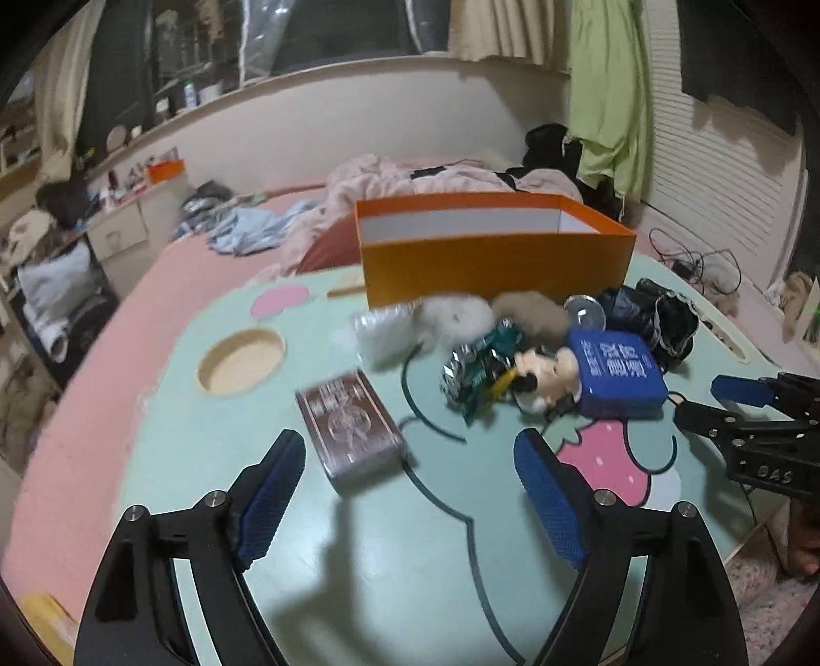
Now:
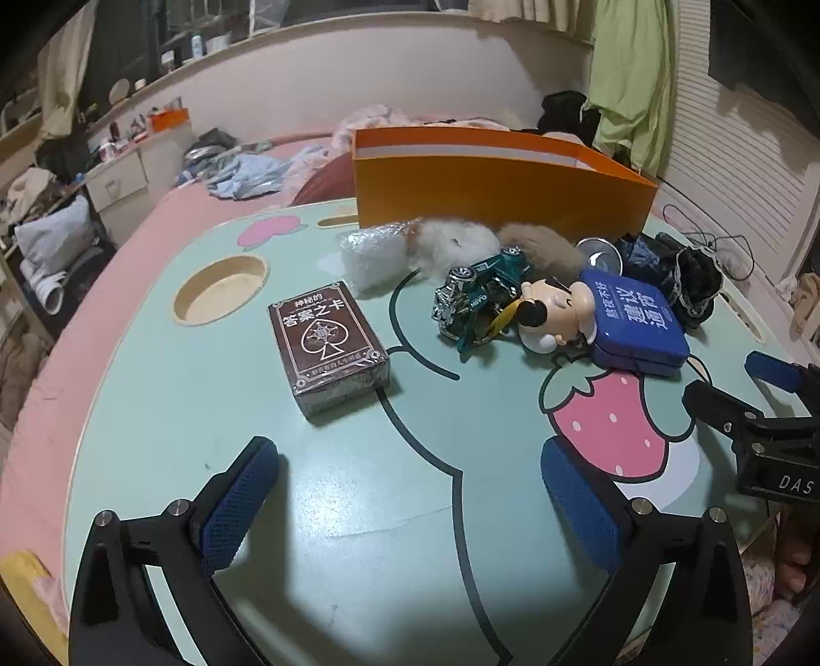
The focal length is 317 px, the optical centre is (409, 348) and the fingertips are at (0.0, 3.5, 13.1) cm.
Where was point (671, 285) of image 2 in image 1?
[651, 331]
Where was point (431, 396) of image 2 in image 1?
[444, 460]
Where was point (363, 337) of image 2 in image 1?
[384, 425]
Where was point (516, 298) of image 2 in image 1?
[511, 369]
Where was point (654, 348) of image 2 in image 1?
[634, 396]
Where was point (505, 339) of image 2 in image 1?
[503, 403]
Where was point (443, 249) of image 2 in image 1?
[445, 326]
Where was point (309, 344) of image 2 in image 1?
[337, 428]
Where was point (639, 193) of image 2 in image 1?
[619, 244]
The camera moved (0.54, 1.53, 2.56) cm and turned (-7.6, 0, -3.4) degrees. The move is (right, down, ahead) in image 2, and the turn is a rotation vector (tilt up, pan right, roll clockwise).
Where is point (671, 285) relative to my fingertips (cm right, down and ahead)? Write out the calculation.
Match in image 1: (651, 331)
Lens distortion: too large to triangulate
Depth ≈ 14.7 cm
Right of the camera ≈ 16.7 cm
Down from the camera ≈ -4.1 cm
From the fingertips = (right, down, depth) − fingertips = (16.7, -4.1, 14.7) − (0.0, 3.5, 13.1) = (16.7, -7.6, 1.6) cm
Between the fingers? no
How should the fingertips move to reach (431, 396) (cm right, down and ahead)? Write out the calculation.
Match in image 1: (444, 460)
Lens distortion: too large to triangulate
Depth ≈ 13.0 cm
Right of the camera = (x − centre x) × depth ÷ focal length = (431 − 409) × 13.0 ÷ 317 = 0.9 cm
Down from the camera = (y − centre y) × depth ÷ focal length = (396 − 348) × 13.0 ÷ 317 = 2.0 cm
From the fingertips = (right, down, depth) − fingertips = (0.9, 2.0, 13.0) − (0.0, 3.5, 13.1) = (0.9, -1.5, -0.1) cm
Between the fingers? maybe
